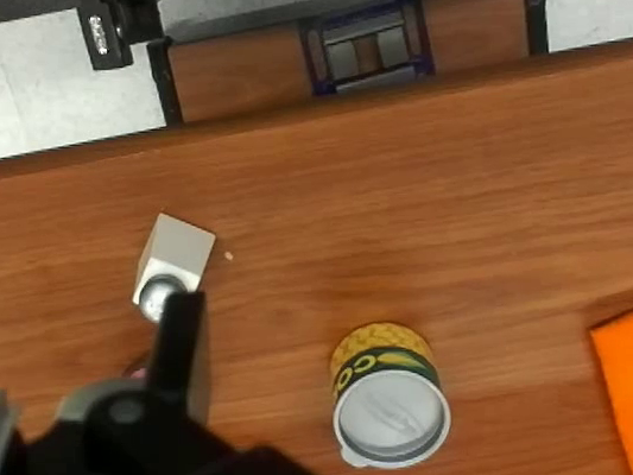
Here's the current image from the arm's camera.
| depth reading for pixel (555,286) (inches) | 20.4 |
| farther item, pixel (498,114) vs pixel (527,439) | pixel (527,439) |
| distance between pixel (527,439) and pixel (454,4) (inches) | 11.1 |
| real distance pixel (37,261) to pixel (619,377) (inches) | 14.0 |
